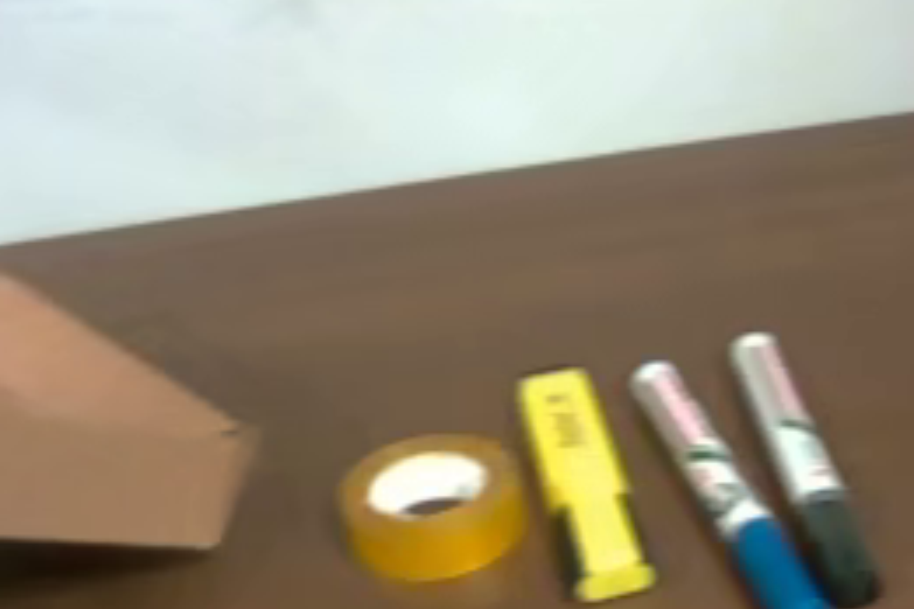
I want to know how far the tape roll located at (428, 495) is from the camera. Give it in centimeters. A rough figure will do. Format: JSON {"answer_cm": 38}
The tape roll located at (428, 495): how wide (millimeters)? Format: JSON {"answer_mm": 55}
